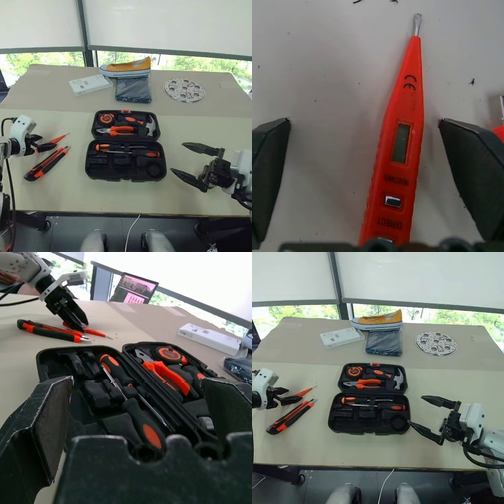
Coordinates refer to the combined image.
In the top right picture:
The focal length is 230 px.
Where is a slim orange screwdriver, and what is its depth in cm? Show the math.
Pixel: (399, 148)
Endpoints: (381, 128), (422, 135)
Size in the image = sqrt((422 - 381)**2 + (135 - 128)**2) = 42 px
Real size ~ 1.7 cm
Distance = focal length * real size / size in the image = 230 * 1.7 / 42 = 9.3 cm
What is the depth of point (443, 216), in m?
0.093
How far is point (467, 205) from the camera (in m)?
0.078
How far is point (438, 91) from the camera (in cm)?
10.4
